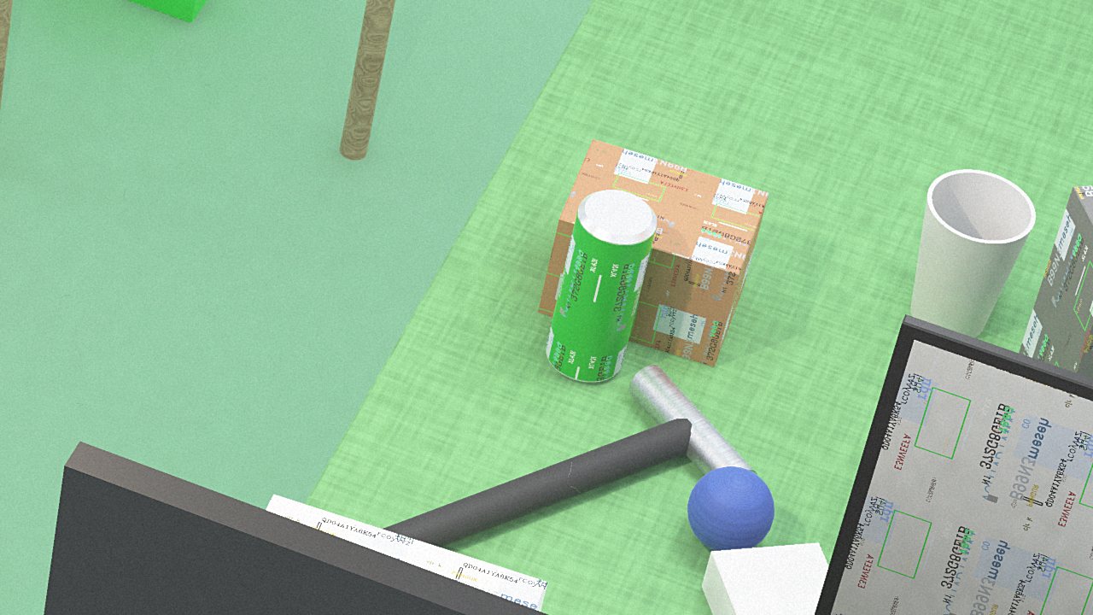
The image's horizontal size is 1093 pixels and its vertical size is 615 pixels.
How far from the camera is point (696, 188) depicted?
123.45 inches

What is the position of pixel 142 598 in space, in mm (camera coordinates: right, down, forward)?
(-208, 150, 2368)

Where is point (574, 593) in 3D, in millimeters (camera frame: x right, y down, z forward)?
(18, 183, 2955)

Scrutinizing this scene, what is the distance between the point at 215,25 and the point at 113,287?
0.425 meters

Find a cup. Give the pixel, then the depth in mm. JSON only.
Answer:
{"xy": [968, 248], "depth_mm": 3126}

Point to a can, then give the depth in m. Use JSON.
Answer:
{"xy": [600, 285], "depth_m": 3.039}

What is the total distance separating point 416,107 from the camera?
4710 millimetres

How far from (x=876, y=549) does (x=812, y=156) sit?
2.635 feet

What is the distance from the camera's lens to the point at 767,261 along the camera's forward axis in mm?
3226

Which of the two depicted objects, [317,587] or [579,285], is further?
[579,285]

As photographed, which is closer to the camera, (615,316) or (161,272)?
(615,316)

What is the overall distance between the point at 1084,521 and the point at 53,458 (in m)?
1.908

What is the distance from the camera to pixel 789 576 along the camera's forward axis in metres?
2.950

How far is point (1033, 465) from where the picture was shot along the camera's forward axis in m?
2.482

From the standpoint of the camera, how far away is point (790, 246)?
324.3 centimetres

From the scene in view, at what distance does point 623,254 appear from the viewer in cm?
302.1

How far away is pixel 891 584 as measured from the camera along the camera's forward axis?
2.568 metres

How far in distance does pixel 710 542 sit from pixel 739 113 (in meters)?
0.467

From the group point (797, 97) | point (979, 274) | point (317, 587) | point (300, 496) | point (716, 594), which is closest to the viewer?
point (317, 587)
